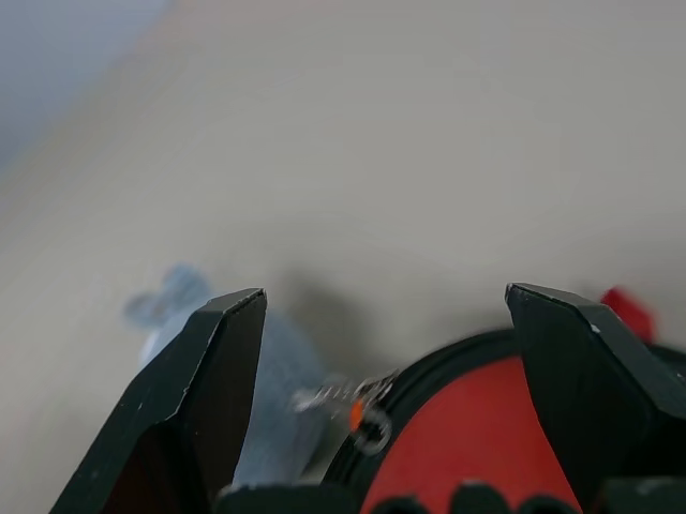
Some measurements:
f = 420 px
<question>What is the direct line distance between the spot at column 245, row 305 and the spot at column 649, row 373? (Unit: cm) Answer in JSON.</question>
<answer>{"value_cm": 7.0}</answer>
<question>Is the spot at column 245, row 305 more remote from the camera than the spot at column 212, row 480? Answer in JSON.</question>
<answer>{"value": true}</answer>
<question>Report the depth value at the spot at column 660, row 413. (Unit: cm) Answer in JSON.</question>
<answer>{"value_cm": 5.7}</answer>
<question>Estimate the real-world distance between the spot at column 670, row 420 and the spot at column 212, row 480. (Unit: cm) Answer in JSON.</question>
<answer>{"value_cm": 6.7}</answer>
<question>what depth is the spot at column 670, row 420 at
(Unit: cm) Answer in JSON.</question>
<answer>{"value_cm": 5.7}</answer>
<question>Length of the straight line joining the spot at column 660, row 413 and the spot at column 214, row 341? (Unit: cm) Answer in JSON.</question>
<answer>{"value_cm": 6.6}</answer>
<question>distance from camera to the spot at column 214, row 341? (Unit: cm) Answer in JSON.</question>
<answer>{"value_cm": 7.0}</answer>
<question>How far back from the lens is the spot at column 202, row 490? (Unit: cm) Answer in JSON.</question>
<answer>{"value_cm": 6.3}</answer>
